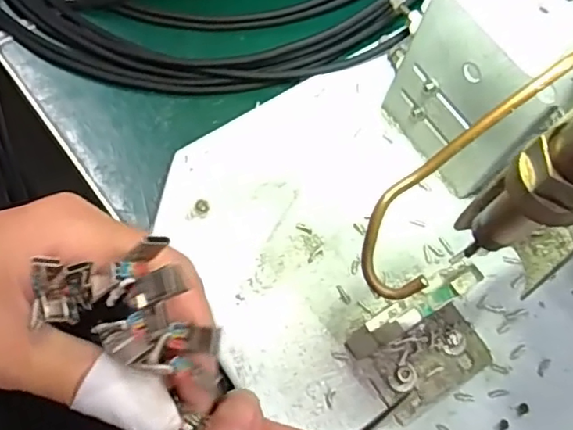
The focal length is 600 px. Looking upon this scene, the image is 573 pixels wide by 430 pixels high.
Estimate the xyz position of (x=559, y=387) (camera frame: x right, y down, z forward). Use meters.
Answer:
(0.115, 0.072, 0.256)

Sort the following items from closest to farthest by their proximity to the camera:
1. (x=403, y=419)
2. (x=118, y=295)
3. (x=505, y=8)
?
1. (x=118, y=295)
2. (x=505, y=8)
3. (x=403, y=419)

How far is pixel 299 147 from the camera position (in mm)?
285

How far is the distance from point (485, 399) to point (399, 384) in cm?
3.8

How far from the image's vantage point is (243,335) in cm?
24.8

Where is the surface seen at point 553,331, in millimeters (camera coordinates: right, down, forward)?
(117, 51, 266)

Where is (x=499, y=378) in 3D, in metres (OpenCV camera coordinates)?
(0.090, 0.069, 0.255)

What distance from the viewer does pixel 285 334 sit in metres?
0.251

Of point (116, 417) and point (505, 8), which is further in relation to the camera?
point (505, 8)

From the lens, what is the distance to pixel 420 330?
0.834ft

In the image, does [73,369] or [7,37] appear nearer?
[73,369]

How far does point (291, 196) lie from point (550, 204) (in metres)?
0.154

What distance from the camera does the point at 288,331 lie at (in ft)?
0.826

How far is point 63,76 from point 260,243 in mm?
139

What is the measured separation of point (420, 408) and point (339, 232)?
81 mm

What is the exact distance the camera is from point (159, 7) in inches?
12.57

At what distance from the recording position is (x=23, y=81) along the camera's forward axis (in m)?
0.303

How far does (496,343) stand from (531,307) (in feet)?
0.080

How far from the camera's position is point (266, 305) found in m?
0.255

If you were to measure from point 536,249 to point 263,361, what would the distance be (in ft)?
0.377

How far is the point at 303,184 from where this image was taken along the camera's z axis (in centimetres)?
27.8

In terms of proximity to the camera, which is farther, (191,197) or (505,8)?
(191,197)

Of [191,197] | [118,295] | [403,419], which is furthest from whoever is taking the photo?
[191,197]
